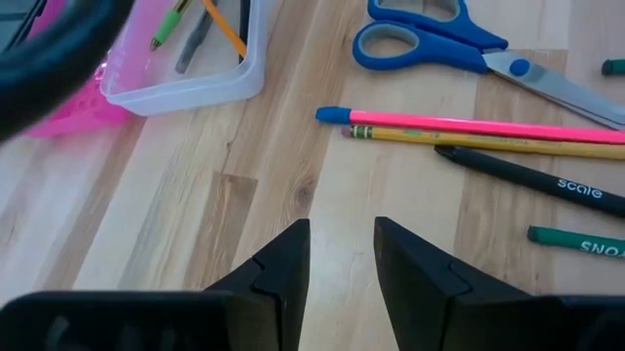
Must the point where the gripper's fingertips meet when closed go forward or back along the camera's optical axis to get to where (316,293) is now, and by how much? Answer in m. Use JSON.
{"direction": "forward", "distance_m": 0.077}

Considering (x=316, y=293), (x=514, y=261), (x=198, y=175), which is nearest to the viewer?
(x=514, y=261)

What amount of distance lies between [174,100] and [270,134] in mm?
81

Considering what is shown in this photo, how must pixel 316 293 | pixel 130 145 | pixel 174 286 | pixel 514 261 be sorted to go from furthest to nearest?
pixel 130 145, pixel 174 286, pixel 316 293, pixel 514 261

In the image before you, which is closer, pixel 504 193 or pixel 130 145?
pixel 504 193

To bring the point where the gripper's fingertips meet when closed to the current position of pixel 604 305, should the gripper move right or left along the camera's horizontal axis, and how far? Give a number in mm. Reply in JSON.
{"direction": "right", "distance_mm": 22}

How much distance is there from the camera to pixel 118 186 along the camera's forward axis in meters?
0.264

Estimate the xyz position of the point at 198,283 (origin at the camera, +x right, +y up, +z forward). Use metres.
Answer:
(-0.078, -0.070, 0.211)

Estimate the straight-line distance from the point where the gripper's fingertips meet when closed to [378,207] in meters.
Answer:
0.088

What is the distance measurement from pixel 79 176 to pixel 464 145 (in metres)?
0.317

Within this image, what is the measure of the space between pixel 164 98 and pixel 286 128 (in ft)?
0.321

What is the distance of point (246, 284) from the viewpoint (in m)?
0.062

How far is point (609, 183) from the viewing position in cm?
16.1

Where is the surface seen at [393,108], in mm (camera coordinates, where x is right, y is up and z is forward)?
(53, 47, 212)

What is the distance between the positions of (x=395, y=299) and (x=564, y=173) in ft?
0.475

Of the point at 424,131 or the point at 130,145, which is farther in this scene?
the point at 130,145

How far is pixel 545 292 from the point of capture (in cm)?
15.4

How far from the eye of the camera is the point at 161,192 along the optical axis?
0.248 m

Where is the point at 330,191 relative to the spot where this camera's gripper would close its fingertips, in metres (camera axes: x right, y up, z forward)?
(0.000, 0.011, 0.096)

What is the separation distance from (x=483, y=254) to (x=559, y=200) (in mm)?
49

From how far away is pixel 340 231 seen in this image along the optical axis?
19.5cm

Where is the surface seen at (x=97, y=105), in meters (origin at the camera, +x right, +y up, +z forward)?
(-0.211, 0.071, 0.303)

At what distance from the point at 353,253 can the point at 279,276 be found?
0.128 m

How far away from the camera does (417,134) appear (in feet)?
0.638

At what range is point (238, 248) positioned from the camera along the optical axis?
0.211 meters

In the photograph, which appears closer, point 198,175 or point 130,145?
point 198,175

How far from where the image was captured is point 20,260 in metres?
0.269
